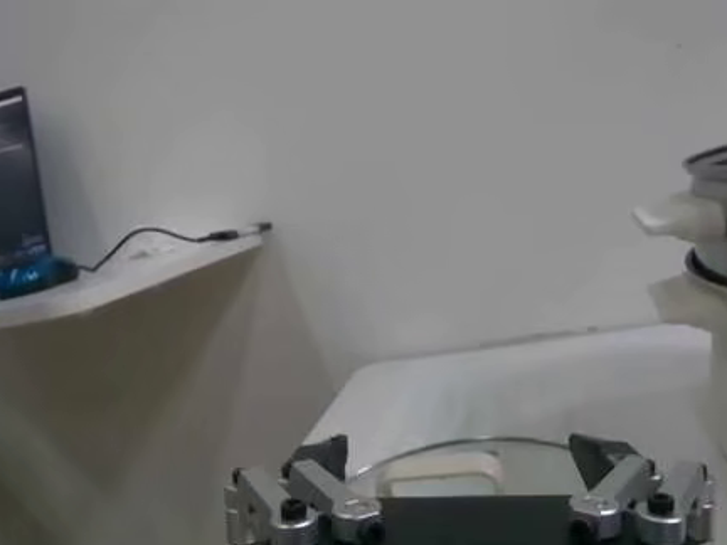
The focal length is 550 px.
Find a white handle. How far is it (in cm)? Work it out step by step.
Position in the image: (685, 217)
Endpoints: (633, 216), (724, 216)
Apparent span = 724 − 633 = 91 px
Real span ≈ 5.6 cm
Depth = focal length × real span / apparent span = 550 × 5.6 / 91 = 33.8 cm
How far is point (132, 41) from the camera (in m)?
0.720
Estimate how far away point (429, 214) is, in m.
0.716
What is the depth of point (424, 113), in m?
0.682
